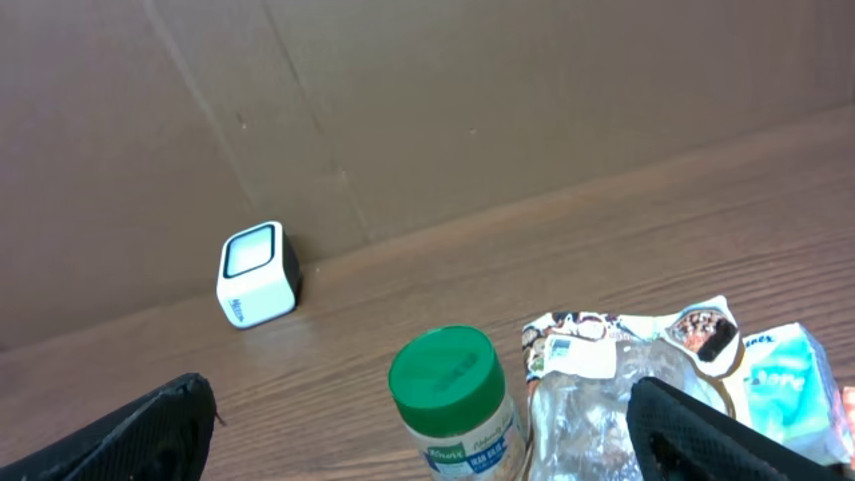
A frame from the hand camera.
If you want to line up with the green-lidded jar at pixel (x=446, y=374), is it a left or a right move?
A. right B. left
A. right
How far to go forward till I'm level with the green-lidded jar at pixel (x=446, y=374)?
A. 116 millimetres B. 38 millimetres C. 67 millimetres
A. 116 millimetres
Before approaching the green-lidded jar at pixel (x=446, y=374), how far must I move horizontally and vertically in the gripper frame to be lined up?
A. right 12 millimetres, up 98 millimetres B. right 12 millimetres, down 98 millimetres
B. right 12 millimetres, down 98 millimetres
